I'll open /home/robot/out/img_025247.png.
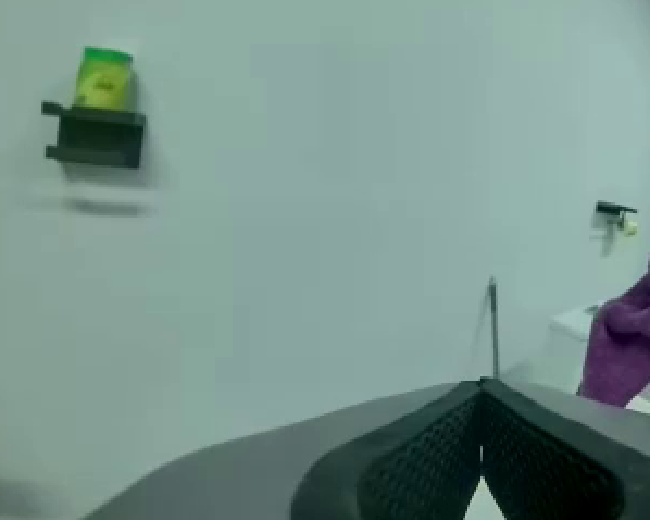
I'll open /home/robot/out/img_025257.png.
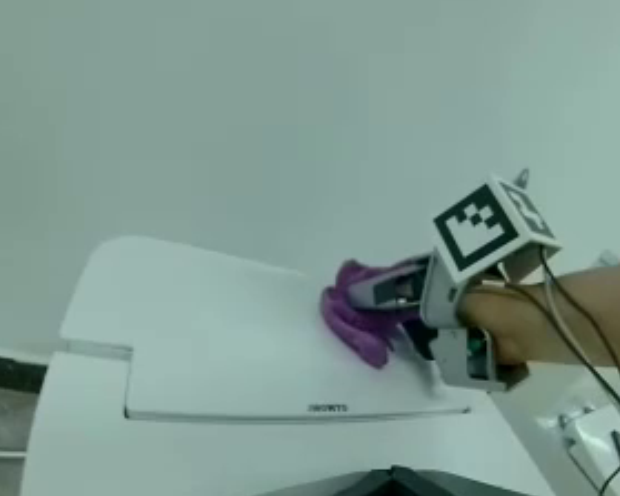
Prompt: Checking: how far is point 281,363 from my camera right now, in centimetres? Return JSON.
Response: {"answer_cm": 25.9}

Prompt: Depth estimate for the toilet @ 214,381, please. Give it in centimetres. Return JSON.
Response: {"answer_cm": 22.1}

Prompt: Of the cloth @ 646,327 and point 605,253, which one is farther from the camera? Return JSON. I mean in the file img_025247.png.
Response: {"answer": "point 605,253"}

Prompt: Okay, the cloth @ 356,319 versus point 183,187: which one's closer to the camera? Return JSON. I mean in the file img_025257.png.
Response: {"answer": "cloth @ 356,319"}

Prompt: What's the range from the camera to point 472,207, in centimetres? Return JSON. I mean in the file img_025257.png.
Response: {"answer_cm": 23.6}

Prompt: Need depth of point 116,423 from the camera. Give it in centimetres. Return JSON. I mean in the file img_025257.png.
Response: {"answer_cm": 16.9}

